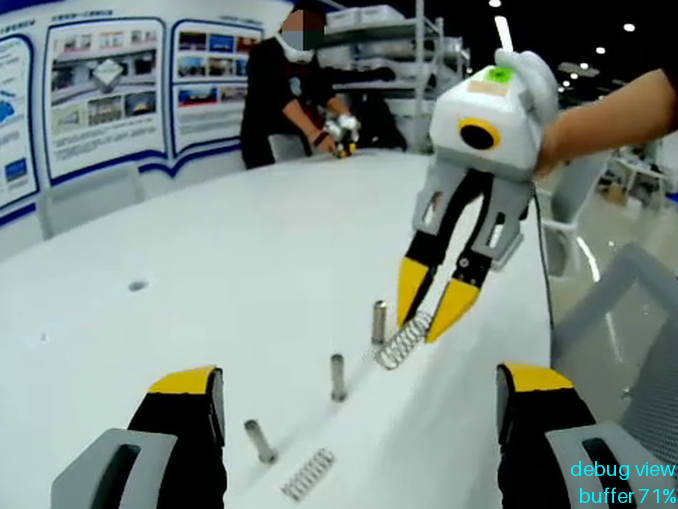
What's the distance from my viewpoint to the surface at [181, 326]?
0.361 m.
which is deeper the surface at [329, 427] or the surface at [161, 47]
The surface at [161, 47].
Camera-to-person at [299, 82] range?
1.355 m.
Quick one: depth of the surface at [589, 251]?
1.735 m.
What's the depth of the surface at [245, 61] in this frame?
2.171 m.
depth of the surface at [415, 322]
0.202 m.
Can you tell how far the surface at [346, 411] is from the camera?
0.260 m.
